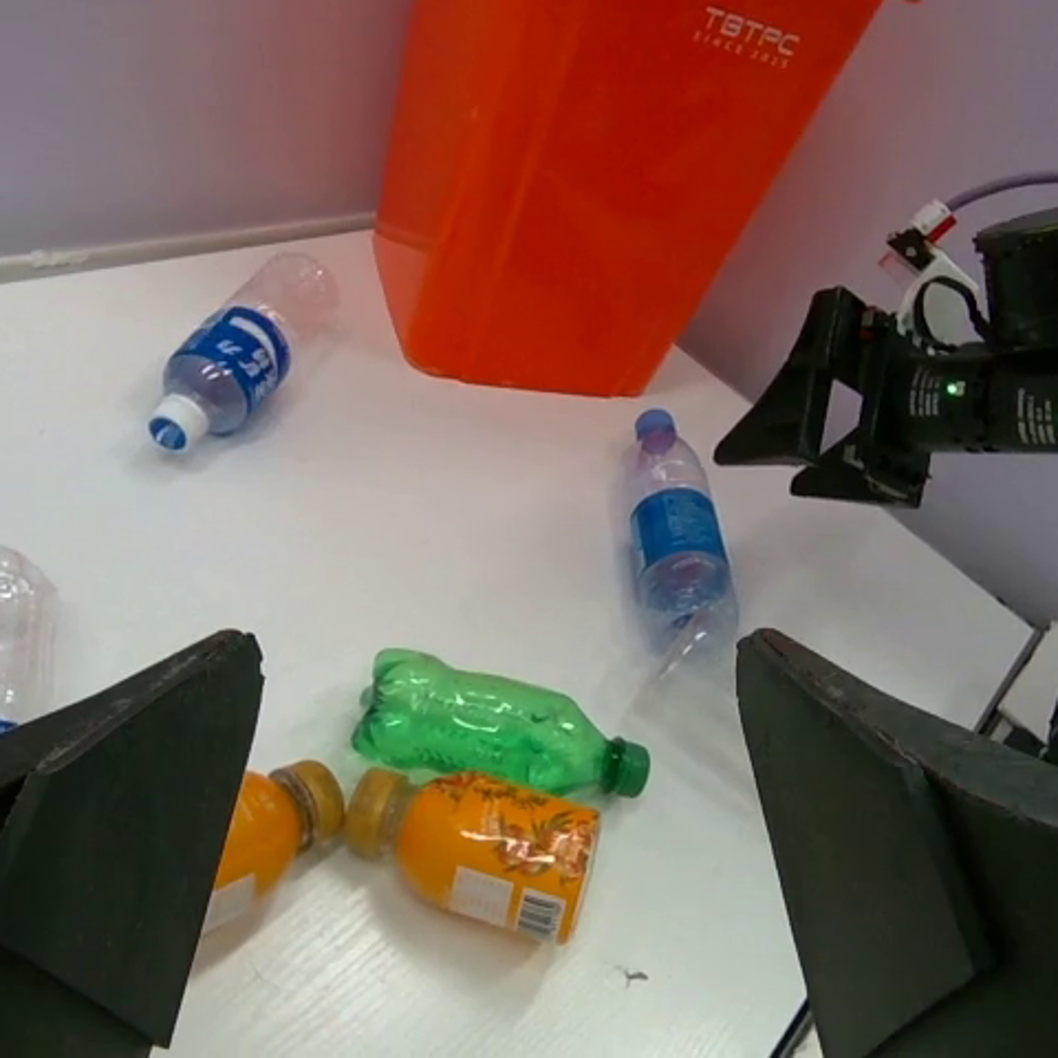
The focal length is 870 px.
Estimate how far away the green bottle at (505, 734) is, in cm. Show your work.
Physical size ≈ 15.9 cm
Edge pixels: (364, 699), (649, 770)
Size in the image = √((649 - 364)² + (770 - 699)²) = 294 px
Depth = focal length · physical size / size in the image = 870 · 15.9 / 294 = 47.1 cm
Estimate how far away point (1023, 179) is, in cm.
67.7
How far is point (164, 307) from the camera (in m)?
0.65
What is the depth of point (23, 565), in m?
0.41
